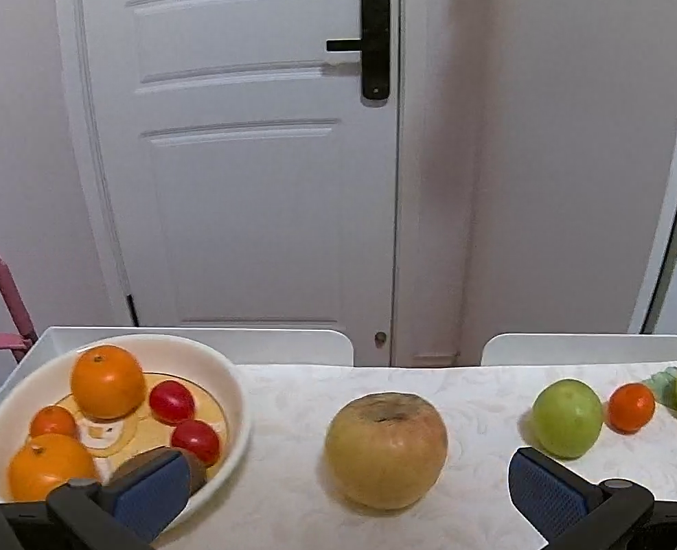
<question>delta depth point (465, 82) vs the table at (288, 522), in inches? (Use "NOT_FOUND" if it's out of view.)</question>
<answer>About 32.6 inches</answer>
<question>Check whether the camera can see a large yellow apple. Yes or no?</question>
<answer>Yes</answer>
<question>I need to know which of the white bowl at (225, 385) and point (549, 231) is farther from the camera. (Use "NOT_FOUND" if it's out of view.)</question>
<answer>Point (549, 231)</answer>
